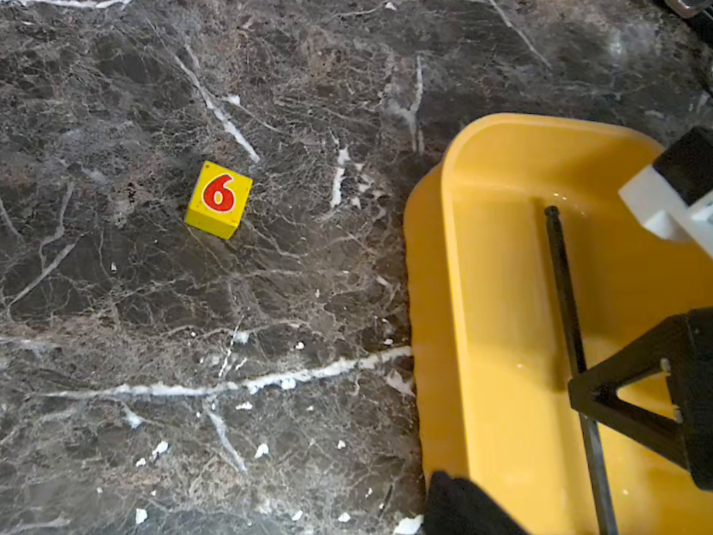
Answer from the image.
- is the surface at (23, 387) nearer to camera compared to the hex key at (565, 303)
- Yes
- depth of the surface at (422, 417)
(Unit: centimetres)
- 30.9 centimetres
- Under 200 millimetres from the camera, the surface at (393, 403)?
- No
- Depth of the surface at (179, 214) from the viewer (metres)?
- 0.290 metres
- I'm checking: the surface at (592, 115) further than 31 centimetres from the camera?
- Yes
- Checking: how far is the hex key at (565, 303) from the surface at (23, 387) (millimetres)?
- 320 millimetres
